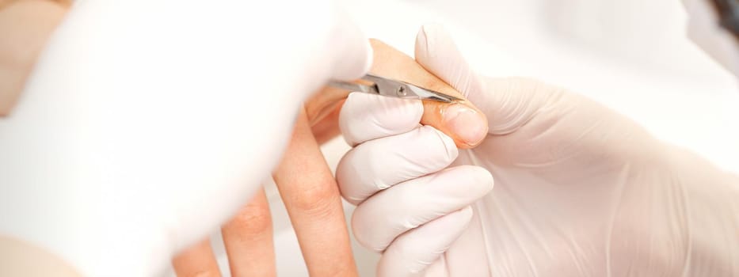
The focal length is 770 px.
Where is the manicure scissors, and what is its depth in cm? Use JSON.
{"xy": [393, 89], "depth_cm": 27.0}
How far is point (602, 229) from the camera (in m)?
0.33
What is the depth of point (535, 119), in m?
0.32
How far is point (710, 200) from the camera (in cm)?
29.7
